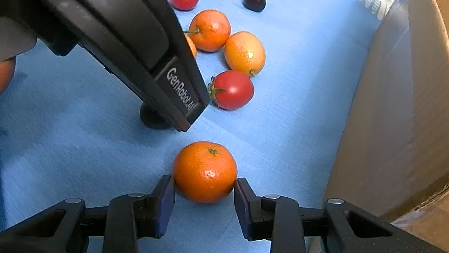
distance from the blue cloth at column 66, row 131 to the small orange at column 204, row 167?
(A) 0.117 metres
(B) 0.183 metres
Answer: A
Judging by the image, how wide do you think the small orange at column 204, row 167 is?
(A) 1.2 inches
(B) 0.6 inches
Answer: A
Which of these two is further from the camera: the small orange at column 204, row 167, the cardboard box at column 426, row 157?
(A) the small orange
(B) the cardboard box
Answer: A
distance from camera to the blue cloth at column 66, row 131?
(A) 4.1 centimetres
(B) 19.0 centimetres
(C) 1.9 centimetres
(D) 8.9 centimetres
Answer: B
